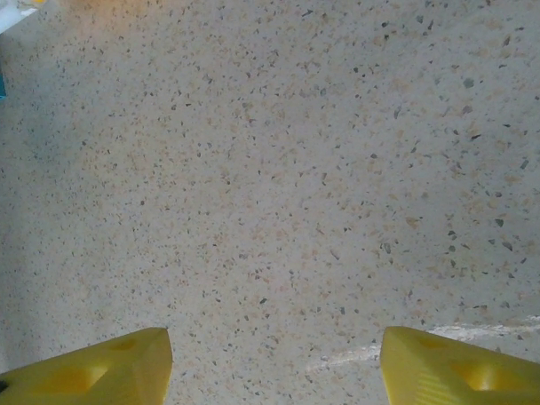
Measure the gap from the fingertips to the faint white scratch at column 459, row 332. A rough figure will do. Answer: 10 cm
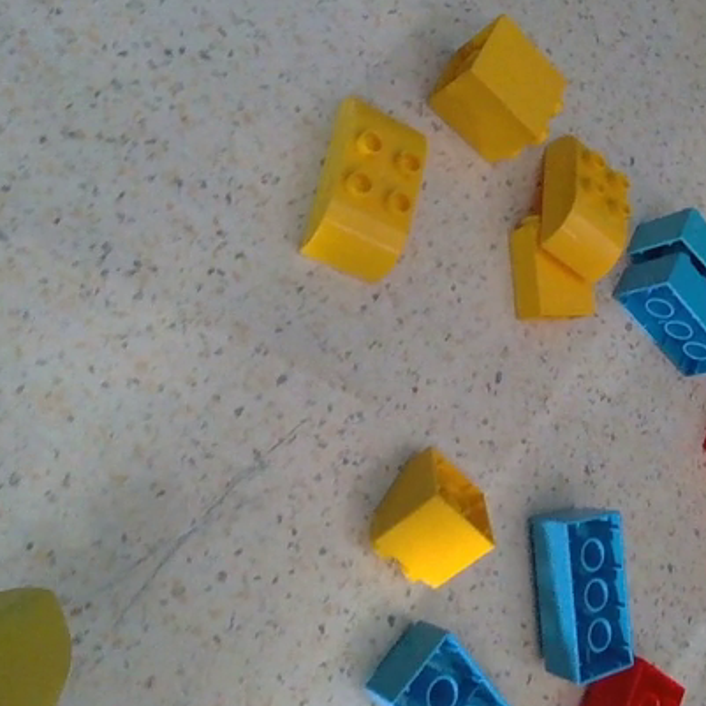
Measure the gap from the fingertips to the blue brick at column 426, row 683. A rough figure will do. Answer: 15 cm
